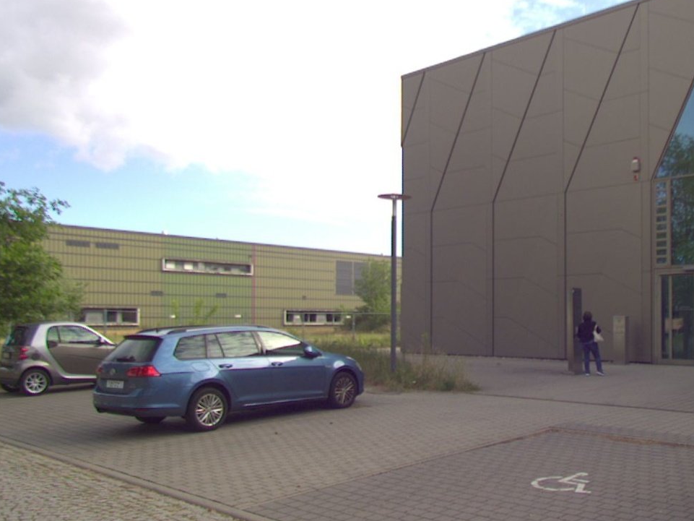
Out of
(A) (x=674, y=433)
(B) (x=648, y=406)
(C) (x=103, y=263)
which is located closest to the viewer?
(A) (x=674, y=433)

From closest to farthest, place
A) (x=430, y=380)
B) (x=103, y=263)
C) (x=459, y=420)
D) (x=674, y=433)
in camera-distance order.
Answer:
(x=674, y=433)
(x=459, y=420)
(x=430, y=380)
(x=103, y=263)

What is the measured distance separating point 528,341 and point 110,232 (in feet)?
202

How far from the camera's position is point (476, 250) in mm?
23472

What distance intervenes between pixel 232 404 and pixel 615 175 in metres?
13.5

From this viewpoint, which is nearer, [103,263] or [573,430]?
[573,430]

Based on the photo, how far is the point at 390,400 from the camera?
13280 millimetres

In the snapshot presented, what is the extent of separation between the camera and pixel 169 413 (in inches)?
402

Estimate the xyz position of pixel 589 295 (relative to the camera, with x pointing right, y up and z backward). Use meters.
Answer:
(7.00, -0.96, -20.02)

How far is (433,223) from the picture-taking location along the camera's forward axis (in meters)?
25.0

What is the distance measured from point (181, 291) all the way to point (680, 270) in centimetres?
6721

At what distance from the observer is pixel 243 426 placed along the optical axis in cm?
1118

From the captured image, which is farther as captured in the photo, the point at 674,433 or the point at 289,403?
the point at 289,403

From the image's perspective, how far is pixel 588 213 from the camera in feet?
66.2

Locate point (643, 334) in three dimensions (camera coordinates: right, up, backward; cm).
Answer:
(806, -192, -1857)

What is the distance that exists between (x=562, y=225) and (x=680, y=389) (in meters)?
8.33

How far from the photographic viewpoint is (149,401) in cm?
1013

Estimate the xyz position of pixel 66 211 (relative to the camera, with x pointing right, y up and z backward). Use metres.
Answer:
(-7.30, 1.23, -20.49)

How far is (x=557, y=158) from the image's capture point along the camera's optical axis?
21174 millimetres

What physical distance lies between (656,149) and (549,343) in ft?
20.3

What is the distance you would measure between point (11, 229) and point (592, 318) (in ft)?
49.2

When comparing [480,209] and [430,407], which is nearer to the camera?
[430,407]

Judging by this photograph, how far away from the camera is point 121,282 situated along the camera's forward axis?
75958mm
